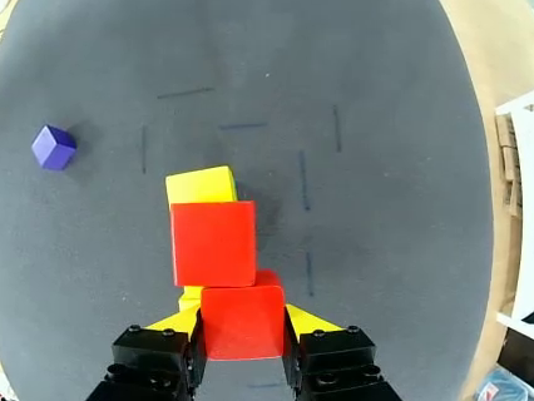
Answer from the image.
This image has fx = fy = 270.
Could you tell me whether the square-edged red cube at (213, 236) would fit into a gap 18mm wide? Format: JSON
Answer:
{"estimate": false}
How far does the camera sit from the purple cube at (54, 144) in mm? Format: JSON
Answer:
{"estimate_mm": 181}
